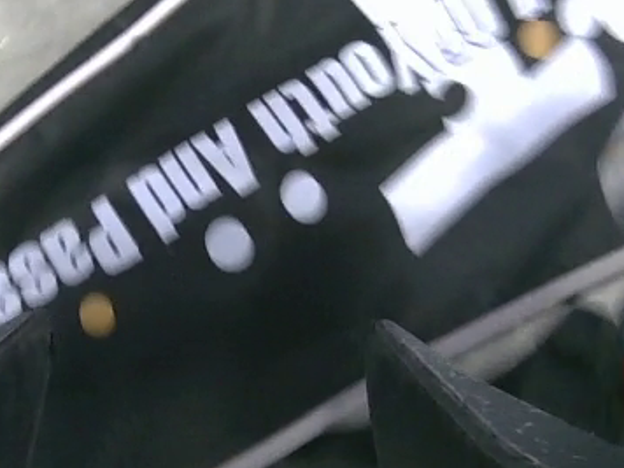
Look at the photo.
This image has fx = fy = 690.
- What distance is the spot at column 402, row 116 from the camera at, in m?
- 0.210m
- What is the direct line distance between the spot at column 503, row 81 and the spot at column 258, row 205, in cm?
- 8.4cm
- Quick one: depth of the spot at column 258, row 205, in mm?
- 202mm
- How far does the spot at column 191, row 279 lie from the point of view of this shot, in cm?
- 19.8cm
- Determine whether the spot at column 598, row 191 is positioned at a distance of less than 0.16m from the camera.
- no
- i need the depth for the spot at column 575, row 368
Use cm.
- 16.8cm
